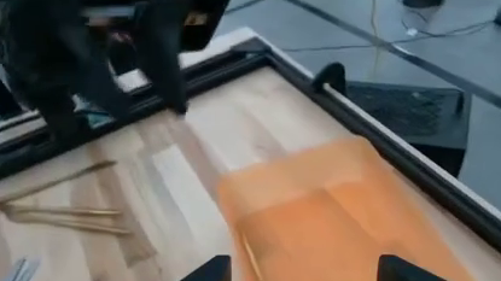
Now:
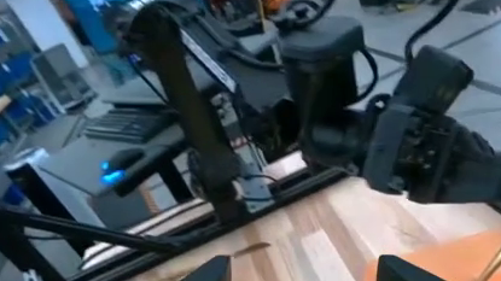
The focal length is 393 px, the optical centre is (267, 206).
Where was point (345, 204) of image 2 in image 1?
[201, 120]
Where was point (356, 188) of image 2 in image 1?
[212, 104]
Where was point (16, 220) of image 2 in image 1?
out of view
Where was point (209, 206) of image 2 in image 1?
[41, 122]
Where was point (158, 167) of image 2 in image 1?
out of view
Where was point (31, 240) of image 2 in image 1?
out of view
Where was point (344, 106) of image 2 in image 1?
moved
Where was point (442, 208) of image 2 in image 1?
[296, 123]
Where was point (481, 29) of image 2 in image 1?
out of view
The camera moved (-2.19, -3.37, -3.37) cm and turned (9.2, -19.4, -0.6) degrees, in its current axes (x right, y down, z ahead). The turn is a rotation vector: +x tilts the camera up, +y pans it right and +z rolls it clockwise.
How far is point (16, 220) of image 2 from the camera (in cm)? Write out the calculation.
Same point in image 1: out of view, so can't triangulate
Depth by eye ≈ 64.5 cm
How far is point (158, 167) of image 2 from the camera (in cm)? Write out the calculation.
Same point in image 1: out of view, so can't triangulate
Depth by eye ≈ 106.4 cm
